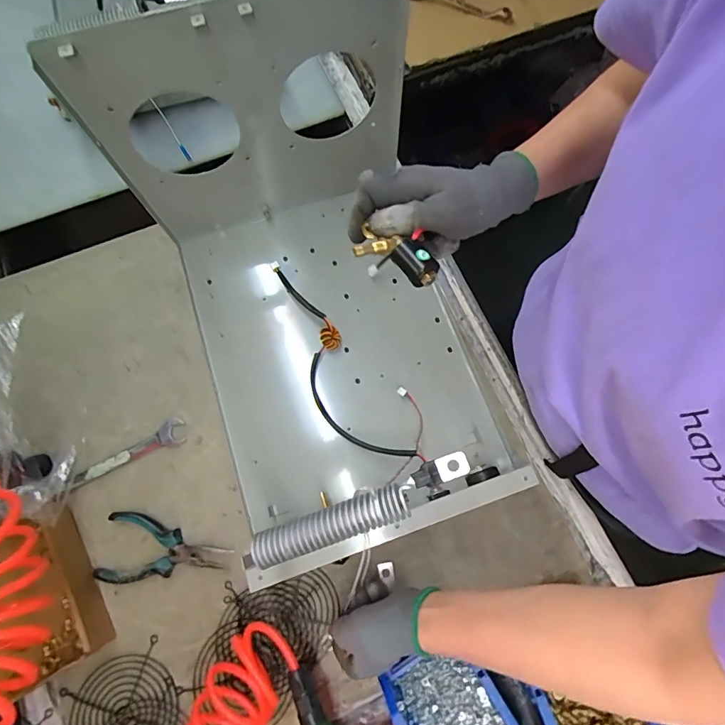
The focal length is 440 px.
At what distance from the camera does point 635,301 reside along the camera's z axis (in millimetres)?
249

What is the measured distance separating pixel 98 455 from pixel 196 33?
1.583ft

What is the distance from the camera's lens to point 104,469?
56.6 centimetres

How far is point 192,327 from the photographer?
0.62 meters

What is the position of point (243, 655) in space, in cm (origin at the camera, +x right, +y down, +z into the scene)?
(-12.3, 30.3, 46.8)

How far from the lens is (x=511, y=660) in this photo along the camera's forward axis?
1.104 feet

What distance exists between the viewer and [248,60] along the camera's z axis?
0.41m

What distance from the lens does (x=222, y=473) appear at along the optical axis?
56.4 cm

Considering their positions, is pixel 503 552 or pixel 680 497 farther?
pixel 503 552

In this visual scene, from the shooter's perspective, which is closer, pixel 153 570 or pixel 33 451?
pixel 153 570

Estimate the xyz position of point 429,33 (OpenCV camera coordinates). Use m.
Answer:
(0.129, -0.633, 0.825)

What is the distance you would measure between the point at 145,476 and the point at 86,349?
0.20m

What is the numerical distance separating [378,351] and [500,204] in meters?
0.29

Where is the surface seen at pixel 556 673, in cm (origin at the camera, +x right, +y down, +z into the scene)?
(13.8, 22.1, 31.4)

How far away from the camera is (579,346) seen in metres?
0.33

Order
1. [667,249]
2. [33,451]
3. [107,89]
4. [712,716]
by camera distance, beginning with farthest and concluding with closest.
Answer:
1. [33,451]
2. [107,89]
3. [712,716]
4. [667,249]

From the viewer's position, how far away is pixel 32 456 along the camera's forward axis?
574 mm

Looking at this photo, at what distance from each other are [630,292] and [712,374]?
0.07 metres

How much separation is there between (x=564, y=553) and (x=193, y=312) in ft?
1.87

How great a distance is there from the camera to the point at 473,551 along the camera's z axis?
53.0 centimetres

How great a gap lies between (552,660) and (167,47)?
581 mm

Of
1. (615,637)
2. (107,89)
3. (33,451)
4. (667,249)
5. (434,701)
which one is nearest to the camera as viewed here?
(667,249)

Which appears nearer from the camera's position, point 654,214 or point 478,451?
point 654,214
